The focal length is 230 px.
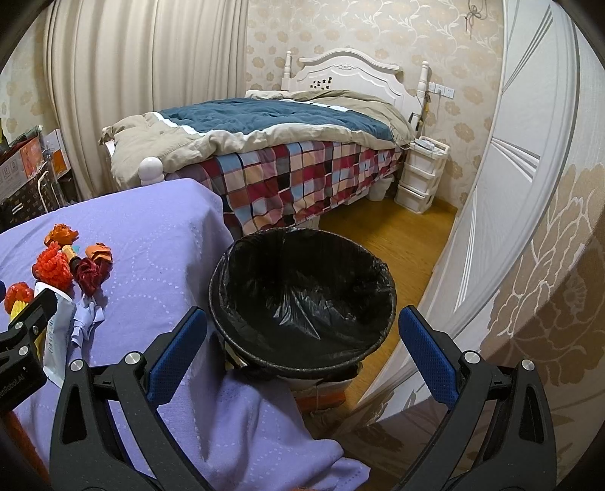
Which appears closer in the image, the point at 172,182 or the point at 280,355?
the point at 280,355

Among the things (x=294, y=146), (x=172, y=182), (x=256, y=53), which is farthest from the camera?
(x=256, y=53)

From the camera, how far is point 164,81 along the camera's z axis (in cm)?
137.8

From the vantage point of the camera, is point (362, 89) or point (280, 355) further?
point (362, 89)

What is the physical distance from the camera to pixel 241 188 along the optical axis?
25.91 inches

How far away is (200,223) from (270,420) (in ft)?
0.931

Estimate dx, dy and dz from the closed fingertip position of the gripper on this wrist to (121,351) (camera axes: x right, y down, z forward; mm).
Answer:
(-159, 57, 12)

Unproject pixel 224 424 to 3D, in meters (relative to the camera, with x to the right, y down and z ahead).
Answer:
(-0.076, 0.175, 0.166)

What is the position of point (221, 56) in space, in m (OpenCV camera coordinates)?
(-0.811, -1.862, 1.654)

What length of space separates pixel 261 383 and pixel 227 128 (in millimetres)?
622

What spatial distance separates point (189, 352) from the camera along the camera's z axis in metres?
0.086

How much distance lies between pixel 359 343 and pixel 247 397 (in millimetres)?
167

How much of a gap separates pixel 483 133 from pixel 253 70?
238.6cm

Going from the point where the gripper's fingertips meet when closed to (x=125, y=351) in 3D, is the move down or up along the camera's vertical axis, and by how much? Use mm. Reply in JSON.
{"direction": "down", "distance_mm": 57}

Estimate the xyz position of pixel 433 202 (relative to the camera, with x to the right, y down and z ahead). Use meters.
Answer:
(1.174, -0.375, 1.849)

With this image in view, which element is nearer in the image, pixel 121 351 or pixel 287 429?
pixel 121 351

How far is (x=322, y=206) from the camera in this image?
3.459 ft

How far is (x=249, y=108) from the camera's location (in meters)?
1.119

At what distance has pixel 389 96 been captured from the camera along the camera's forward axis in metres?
1.610

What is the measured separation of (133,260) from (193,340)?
0.678 ft

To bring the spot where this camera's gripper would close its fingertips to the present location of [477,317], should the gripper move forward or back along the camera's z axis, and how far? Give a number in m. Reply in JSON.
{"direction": "forward", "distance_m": 0.032}

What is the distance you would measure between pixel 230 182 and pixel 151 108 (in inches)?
64.82

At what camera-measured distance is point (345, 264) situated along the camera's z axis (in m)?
0.418

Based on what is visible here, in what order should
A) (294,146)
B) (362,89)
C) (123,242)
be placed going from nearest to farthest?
(123,242), (294,146), (362,89)

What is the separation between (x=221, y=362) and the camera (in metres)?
0.276

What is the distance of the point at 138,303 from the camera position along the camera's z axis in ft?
0.603

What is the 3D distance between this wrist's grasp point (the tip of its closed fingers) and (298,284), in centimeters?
32.4
